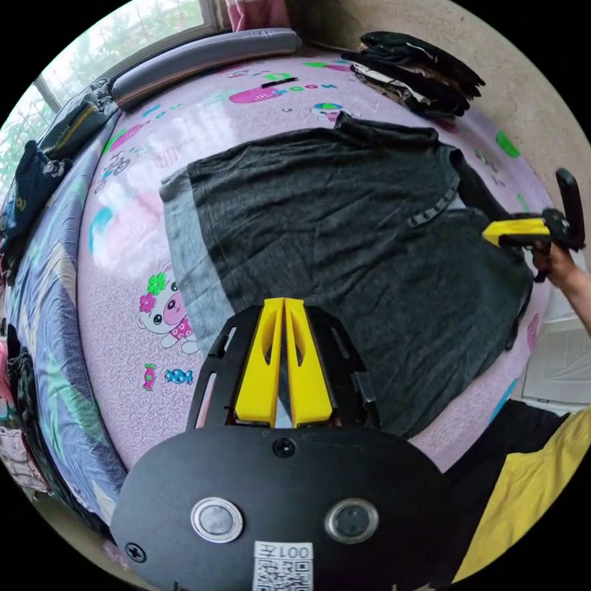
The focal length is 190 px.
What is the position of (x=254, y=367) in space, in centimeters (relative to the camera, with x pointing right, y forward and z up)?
(-1.7, 7.6, -3.0)

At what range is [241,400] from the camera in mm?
63

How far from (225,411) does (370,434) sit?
0.050 m

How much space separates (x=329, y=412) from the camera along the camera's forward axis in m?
0.061

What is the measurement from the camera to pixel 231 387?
6.6cm

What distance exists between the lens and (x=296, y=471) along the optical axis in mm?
38

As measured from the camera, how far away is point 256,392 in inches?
2.62

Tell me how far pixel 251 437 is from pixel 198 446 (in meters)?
0.017

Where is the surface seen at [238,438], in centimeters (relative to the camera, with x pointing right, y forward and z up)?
(-1.7, 4.5, -4.2)

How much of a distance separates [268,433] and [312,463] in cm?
1.6

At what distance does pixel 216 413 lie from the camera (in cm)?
5.7

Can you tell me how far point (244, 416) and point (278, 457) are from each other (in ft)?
0.072

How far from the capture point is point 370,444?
0.143ft

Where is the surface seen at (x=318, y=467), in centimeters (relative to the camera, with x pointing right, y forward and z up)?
(0.7, 3.9, -4.7)

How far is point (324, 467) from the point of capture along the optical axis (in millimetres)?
39

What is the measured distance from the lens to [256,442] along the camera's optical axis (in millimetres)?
45

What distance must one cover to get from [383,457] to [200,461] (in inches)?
2.11
